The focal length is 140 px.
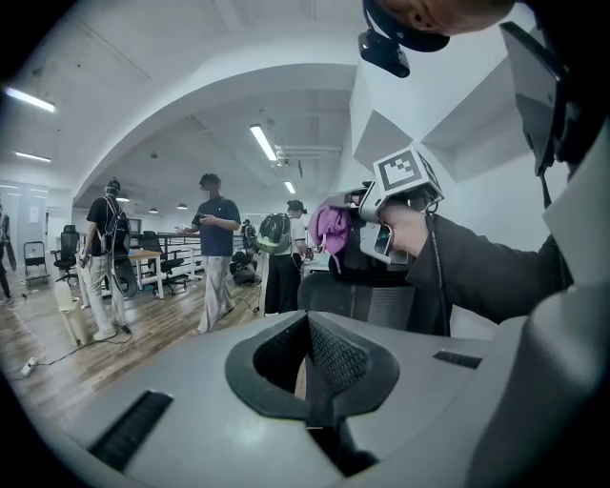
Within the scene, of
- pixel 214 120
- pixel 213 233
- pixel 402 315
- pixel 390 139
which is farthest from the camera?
pixel 214 120

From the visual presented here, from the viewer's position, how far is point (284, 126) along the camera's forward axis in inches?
99.60

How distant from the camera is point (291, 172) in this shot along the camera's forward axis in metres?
4.107

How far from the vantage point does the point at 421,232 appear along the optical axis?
0.539 ft

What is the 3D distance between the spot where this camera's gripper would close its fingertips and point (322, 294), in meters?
0.369

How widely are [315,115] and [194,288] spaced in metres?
4.308

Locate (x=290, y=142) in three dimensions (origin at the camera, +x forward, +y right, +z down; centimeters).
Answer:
(309.0, -36.3, -243.7)

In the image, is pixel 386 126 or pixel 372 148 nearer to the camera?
pixel 386 126

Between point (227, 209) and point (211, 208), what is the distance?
0.192 m

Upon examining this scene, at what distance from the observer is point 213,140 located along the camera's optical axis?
2.807 m

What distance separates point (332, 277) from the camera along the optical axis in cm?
47.5

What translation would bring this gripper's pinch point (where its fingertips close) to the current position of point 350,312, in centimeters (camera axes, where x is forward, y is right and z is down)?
(33.2, 14.3, 18.2)

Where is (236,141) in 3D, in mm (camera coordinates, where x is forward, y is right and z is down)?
(3006, -1730, -2555)

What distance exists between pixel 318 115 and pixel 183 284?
4.512 meters

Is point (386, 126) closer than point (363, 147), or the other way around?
point (386, 126)

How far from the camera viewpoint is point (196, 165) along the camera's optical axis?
12.209 ft

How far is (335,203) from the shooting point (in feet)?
0.899

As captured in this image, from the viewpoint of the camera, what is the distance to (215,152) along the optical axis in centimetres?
334.3

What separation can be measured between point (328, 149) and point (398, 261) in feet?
10.724

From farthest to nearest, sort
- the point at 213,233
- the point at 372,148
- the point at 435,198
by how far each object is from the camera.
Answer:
1. the point at 213,233
2. the point at 372,148
3. the point at 435,198

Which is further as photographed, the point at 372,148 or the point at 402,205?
the point at 372,148

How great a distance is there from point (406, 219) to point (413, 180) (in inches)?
2.22

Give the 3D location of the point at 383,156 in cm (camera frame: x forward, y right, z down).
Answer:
(67.9, 44.1, -48.0)

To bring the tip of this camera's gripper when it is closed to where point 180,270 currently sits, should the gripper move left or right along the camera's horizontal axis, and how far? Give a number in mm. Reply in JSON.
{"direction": "left", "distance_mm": 3206}

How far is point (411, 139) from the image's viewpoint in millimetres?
453

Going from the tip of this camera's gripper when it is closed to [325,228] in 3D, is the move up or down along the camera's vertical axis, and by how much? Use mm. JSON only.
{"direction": "up", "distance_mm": 83}

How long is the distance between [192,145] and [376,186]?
15.476 ft
